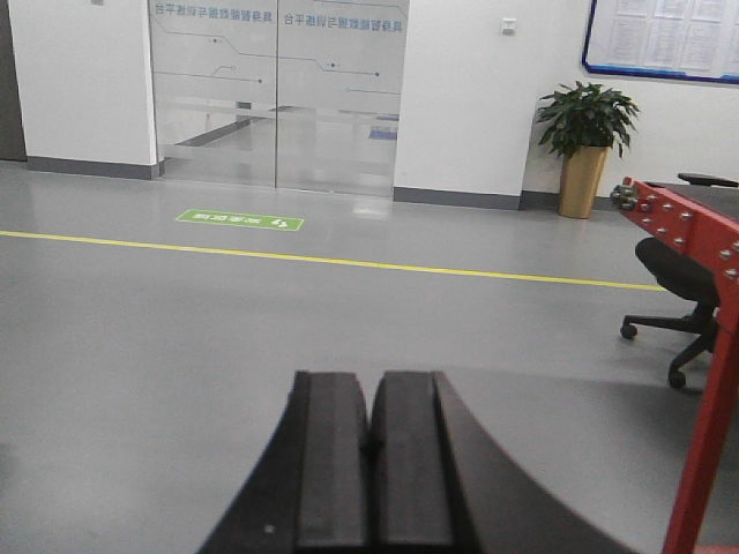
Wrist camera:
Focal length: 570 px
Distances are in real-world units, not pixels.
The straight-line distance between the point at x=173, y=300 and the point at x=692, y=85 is 388 centimeters.
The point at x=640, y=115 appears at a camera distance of 420 centimeters.
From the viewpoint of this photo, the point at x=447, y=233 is 352 centimeters away.
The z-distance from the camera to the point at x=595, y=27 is 405 centimeters.
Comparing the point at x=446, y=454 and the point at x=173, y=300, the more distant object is the point at x=173, y=300.
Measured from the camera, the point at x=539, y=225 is 383 centimeters away.
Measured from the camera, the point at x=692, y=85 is 412 centimeters away.
